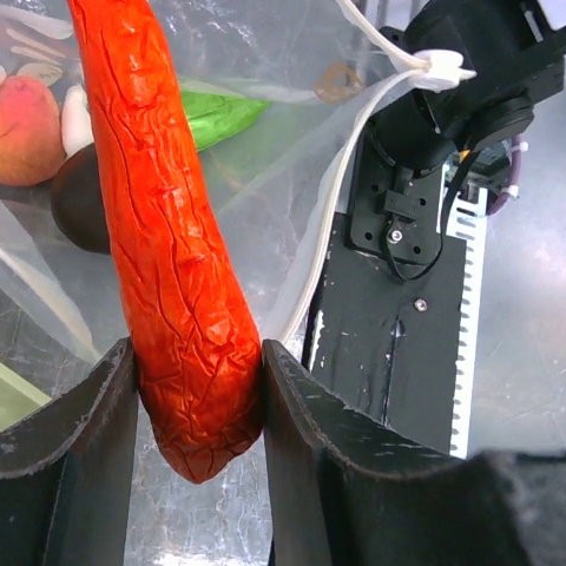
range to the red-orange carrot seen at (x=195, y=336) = 0.121 m
